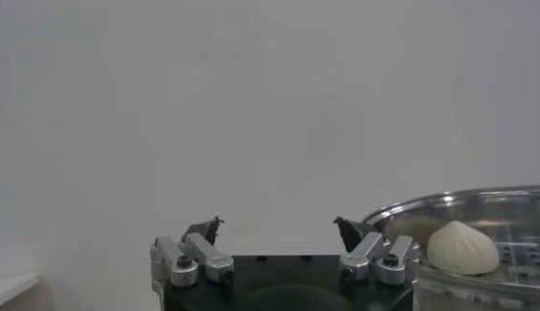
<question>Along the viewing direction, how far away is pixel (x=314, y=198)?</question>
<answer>Approximately 62.5 cm.</answer>
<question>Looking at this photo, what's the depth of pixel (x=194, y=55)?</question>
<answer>Approximately 59.0 cm.</answer>
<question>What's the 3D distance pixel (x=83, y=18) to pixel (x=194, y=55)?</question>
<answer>Approximately 22.3 cm.</answer>
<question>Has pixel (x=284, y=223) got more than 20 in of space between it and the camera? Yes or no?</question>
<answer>Yes.</answer>
